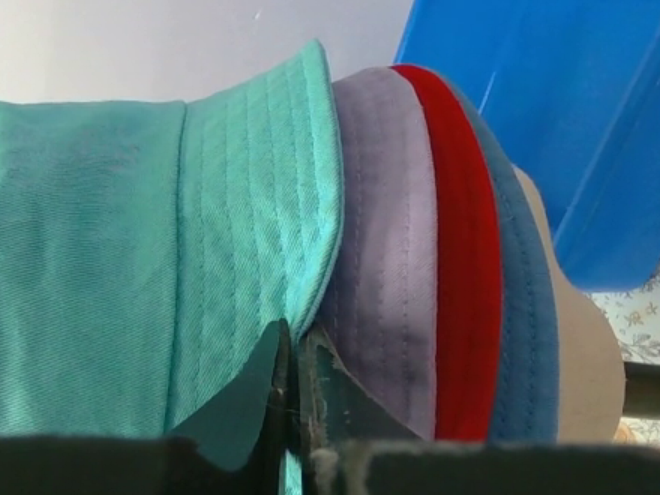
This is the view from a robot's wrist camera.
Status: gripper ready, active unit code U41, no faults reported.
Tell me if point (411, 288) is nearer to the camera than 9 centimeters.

no

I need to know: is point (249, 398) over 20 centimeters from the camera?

no

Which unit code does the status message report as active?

U41

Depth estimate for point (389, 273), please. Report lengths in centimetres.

14.5 centimeters

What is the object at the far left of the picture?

It is a teal fabric bucket hat with a stitched brim.

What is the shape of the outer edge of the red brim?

Curved, like an arc

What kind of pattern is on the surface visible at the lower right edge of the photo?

A floral pattern on a pale background

